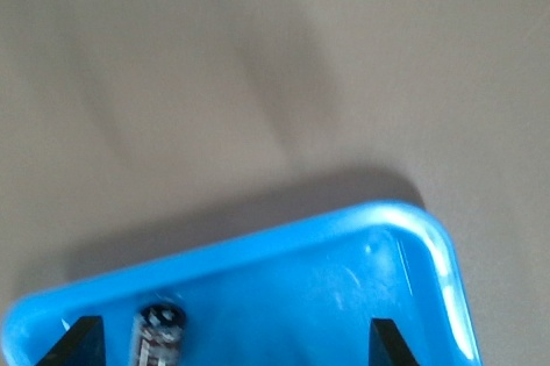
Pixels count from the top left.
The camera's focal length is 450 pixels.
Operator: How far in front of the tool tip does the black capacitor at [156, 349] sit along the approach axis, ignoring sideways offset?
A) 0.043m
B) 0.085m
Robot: B
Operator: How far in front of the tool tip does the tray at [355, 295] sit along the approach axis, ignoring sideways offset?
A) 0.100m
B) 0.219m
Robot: A
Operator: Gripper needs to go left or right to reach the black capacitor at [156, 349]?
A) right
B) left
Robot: B
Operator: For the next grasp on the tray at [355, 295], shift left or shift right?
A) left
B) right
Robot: B
